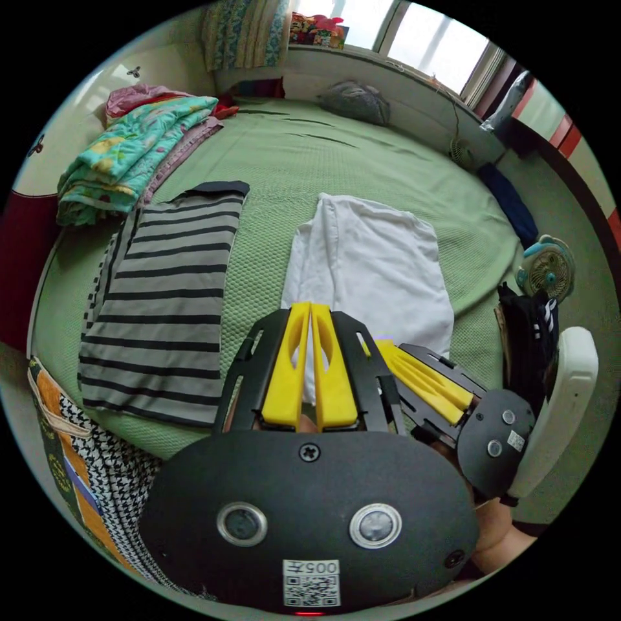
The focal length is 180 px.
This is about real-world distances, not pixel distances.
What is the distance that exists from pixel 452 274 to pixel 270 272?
0.425 m

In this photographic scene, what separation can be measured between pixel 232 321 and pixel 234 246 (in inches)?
5.13

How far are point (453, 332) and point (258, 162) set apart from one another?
632 millimetres

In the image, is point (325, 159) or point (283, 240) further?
point (325, 159)

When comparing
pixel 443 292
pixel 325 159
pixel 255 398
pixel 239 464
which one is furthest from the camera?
pixel 325 159

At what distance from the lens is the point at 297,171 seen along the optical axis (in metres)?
0.375

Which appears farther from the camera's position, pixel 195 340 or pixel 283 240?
pixel 283 240

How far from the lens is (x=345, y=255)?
0.302 metres

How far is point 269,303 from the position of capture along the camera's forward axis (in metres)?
0.261

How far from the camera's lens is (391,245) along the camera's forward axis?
0.328 m

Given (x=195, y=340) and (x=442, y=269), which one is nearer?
(x=195, y=340)

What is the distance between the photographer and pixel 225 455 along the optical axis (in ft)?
0.144

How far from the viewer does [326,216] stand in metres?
0.288

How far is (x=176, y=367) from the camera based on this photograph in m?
0.212

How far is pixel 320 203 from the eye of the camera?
30.7cm

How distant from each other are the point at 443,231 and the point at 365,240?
0.297m

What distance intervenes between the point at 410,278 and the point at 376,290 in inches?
3.58

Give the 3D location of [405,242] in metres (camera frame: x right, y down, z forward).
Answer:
(0.196, -0.153, 0.337)

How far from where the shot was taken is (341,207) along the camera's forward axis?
30.1cm

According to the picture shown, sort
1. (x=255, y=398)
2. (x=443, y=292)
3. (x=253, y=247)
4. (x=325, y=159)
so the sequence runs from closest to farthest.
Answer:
(x=255, y=398), (x=253, y=247), (x=443, y=292), (x=325, y=159)

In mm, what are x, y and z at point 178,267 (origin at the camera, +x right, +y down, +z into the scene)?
(-208, -74, 232)

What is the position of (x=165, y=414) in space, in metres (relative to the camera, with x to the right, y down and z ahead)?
(-0.222, 0.150, 0.193)

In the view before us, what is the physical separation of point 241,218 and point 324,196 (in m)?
0.170
